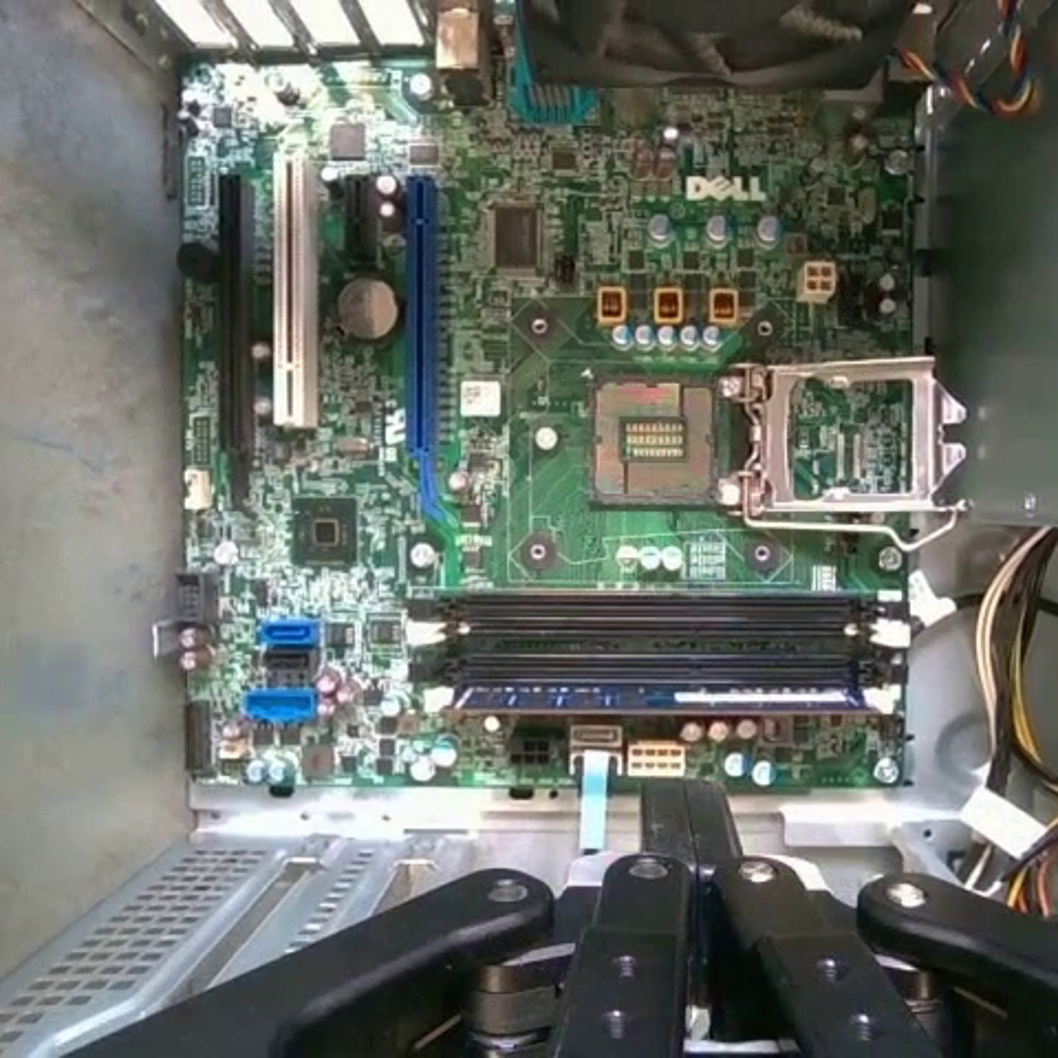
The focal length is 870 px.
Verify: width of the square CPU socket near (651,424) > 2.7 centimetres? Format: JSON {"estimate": true}
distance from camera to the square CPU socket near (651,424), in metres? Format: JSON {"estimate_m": 0.292}
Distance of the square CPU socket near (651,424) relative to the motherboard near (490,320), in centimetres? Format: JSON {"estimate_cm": 6.4}
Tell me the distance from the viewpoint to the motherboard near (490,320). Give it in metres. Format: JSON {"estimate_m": 0.292}
